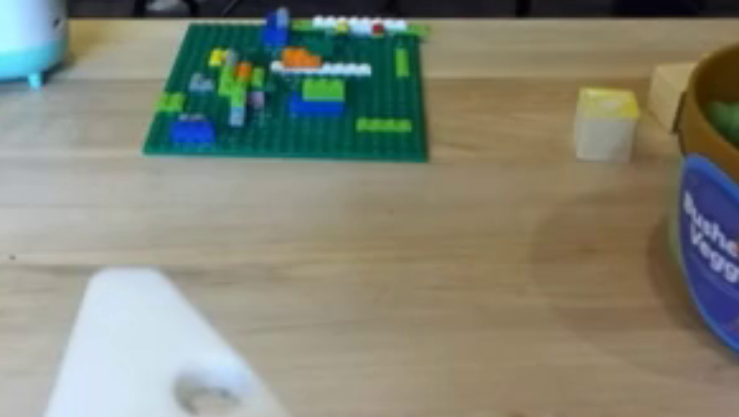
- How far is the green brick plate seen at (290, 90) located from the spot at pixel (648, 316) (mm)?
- Approx. 256 mm
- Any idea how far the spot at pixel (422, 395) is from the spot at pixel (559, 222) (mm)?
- Approx. 140 mm
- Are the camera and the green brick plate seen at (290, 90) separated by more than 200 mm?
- Yes
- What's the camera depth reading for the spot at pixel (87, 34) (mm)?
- Approx. 626 mm
